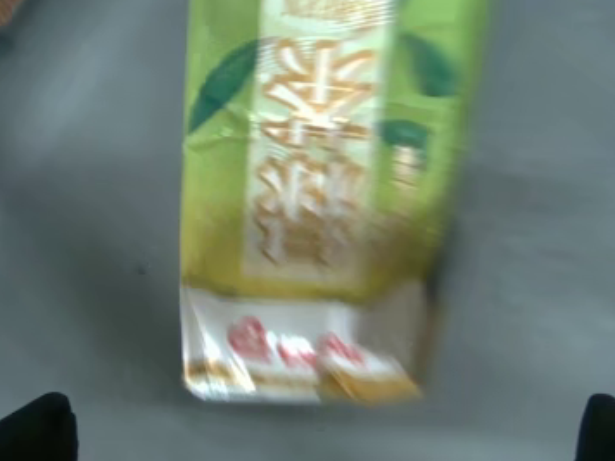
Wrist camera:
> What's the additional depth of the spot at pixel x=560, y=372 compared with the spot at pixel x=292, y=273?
37 millimeters
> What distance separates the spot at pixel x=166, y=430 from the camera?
170 millimeters
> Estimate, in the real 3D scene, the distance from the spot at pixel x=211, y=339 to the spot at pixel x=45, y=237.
75 millimeters
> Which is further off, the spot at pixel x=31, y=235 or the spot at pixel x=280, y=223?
the spot at pixel x=31, y=235
